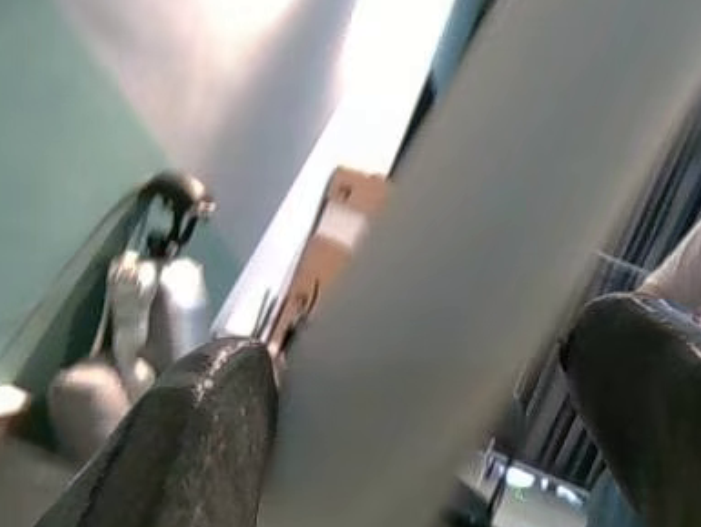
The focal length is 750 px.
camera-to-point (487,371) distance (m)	0.096
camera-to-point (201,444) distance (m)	0.070
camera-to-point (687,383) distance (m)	0.077
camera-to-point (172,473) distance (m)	0.066
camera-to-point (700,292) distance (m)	1.001
